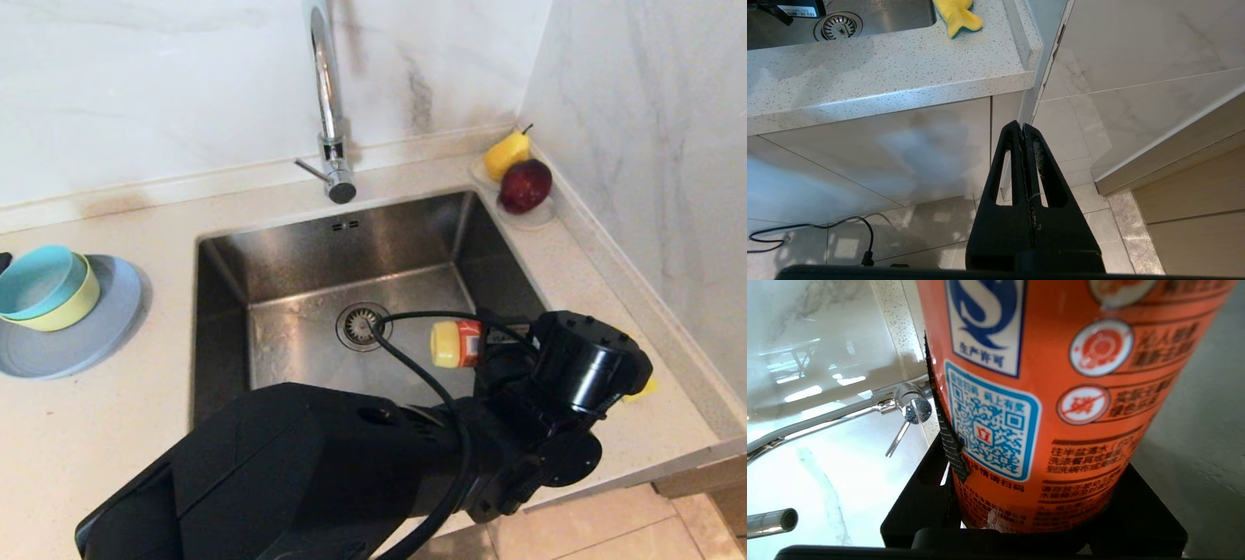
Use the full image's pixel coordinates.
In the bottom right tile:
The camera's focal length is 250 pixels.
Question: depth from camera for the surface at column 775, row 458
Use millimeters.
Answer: Approximately 432 mm.

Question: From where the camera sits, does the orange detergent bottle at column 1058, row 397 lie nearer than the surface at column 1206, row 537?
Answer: Yes.

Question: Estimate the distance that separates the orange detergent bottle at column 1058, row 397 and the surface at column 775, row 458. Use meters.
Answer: Approximately 0.554 m.

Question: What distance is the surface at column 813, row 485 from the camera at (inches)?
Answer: Approximately 19.1 in.

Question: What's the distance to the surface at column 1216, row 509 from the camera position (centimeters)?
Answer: Approximately 33.1 cm.

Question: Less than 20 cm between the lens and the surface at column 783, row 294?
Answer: No.

